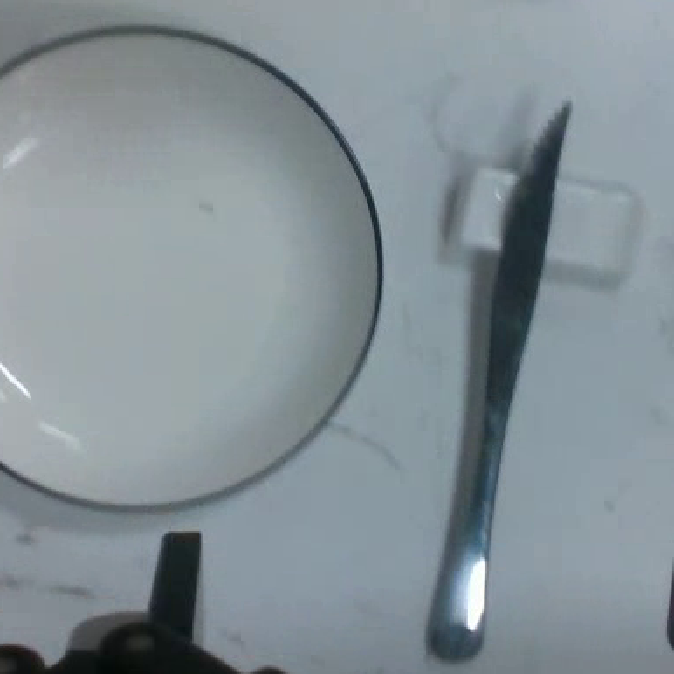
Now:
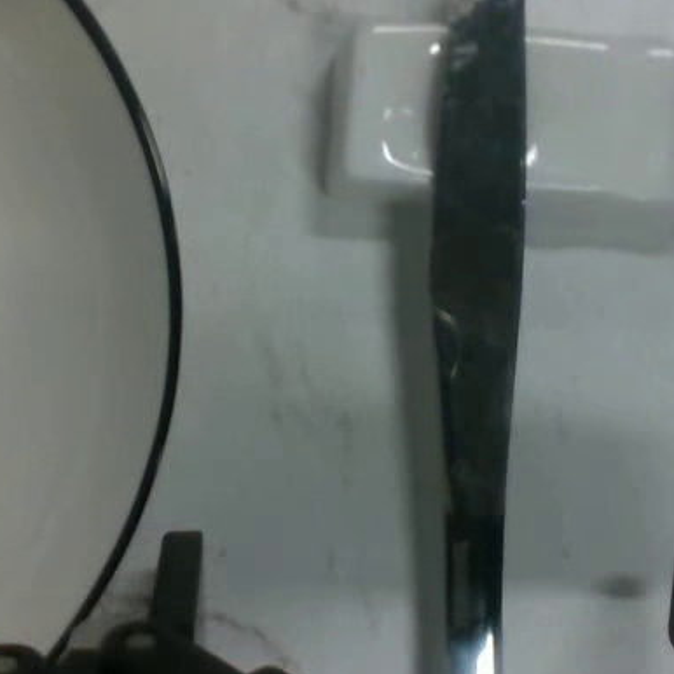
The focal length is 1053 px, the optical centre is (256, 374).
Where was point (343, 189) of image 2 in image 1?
[456, 244]
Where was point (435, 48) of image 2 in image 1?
[511, 182]
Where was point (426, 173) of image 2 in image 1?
[498, 244]
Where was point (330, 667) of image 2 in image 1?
[417, 471]
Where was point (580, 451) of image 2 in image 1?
[553, 384]
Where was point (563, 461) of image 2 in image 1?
[543, 388]
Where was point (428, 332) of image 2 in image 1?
[487, 317]
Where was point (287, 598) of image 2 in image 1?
[401, 436]
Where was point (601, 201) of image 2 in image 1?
[581, 266]
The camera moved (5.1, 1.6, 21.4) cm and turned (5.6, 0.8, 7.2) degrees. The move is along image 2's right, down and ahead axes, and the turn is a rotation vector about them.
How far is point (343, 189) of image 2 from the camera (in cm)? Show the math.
Match in image 1: (456, 244)
Lens distortion: small
Without the rotation = (456, 244) rotated by (-5.6, -0.8, -7.2) degrees = (428, 325)
Shift in y = 325 - 189 = 136 px
Pixels from centre = 325 - 374 = -49 px
Depth = (focal length * move down - pixels from centre * move ahead) / shift = (1053 * 1.6 - (-49) * 21.4) / 136 = (1684.8 - (-1048.6)) / 136 = 2733.4 / 136 = 20.1 cm
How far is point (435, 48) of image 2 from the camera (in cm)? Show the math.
Match in image 1: (511, 182)
Lens distortion: small
Without the rotation = (511, 182) rotated by (-5.6, -0.8, -7.2) degrees = (473, 258)
Shift in y = 258 - 48 = 210 px
Pixels from centre = 258 - 374 = -116 px
Depth = (focal length * move down - pixels from centre * move ahead) / shift = (1053 * 1.6 - (-116) * 21.4) / 210 = (1684.8 - (-2482.4)) / 210 = 4167.2 / 210 = 19.8 cm
